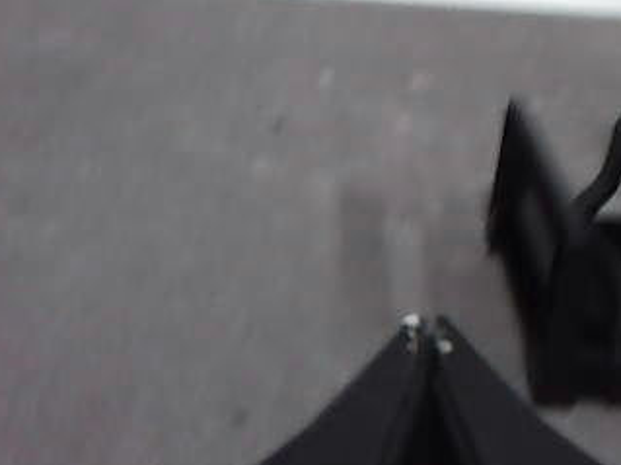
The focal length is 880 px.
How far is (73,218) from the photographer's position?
0.44 meters

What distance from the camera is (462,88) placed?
0.60 meters

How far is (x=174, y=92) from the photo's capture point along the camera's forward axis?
566 mm

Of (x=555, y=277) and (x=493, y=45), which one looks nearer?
(x=555, y=277)

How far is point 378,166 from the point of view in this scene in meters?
0.50

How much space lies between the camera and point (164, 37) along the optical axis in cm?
64.8

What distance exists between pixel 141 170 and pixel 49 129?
0.07 metres

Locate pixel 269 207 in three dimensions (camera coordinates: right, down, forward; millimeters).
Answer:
(-20, -13, 452)

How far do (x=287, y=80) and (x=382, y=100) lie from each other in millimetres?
66

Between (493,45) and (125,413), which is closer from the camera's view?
(125,413)

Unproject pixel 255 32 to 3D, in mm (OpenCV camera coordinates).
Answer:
(-41, -152, 673)

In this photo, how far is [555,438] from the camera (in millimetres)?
92

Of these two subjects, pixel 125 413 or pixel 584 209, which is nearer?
pixel 125 413

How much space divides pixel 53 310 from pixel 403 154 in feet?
0.72

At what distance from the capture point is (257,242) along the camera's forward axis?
1.396ft

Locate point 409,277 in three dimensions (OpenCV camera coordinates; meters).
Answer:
(0.045, 0.021, 0.404)

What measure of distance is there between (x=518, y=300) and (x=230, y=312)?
12.4 cm

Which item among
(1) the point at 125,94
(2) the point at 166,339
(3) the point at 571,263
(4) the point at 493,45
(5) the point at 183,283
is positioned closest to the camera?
(3) the point at 571,263

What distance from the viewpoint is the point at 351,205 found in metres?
0.46

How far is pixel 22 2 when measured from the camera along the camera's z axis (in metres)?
0.69

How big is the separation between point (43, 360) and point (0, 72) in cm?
28.5

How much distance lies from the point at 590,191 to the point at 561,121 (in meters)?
0.17

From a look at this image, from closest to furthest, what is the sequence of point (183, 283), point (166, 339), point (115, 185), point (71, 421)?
1. point (71, 421)
2. point (166, 339)
3. point (183, 283)
4. point (115, 185)
